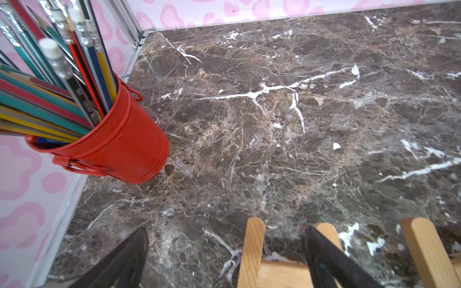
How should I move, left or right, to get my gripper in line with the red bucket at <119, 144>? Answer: left
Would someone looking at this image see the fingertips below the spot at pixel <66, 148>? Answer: yes
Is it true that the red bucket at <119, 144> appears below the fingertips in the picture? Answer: no
